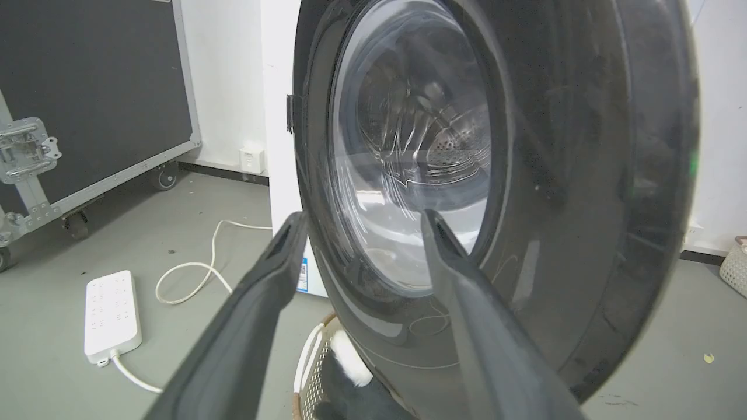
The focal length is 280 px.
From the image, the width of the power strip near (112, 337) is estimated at 0.105 m.
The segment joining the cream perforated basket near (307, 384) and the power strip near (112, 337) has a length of 0.443 m.
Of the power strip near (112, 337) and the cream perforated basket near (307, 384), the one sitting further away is the power strip.
